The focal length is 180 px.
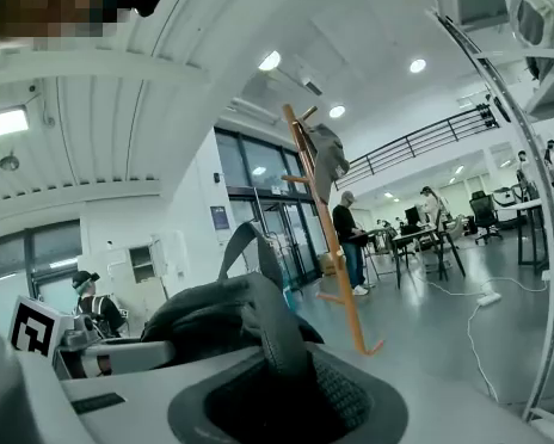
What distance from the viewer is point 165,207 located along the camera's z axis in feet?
8.715

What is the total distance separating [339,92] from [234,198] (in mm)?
4335

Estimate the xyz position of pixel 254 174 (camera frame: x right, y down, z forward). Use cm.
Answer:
(-57.9, -124.2, 476.7)

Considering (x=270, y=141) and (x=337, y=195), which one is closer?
(x=270, y=141)

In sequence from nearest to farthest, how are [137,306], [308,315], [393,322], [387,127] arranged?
[393,322], [137,306], [308,315], [387,127]

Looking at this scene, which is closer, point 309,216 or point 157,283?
point 157,283

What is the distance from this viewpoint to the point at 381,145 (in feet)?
17.609

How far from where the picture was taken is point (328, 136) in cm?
53.1

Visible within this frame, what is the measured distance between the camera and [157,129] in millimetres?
1757

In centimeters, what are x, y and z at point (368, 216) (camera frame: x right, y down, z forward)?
(330.6, -27.5, 615.1)

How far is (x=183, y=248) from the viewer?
92.94 inches

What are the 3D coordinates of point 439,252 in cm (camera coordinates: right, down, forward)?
(217.1, 31.9, 186.0)

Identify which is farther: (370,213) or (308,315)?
(370,213)

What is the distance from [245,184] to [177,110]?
287.6cm

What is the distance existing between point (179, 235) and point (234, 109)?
11.965ft

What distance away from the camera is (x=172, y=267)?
6.986 feet

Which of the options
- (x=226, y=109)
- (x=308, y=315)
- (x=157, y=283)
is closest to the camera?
(x=157, y=283)

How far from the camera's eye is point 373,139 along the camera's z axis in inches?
218.66

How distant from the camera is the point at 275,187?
497.2 cm

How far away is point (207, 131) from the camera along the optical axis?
1.768 meters

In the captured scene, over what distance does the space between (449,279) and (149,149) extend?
4.230 metres

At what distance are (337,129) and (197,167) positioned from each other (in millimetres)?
5393

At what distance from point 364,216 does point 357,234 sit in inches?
159.96
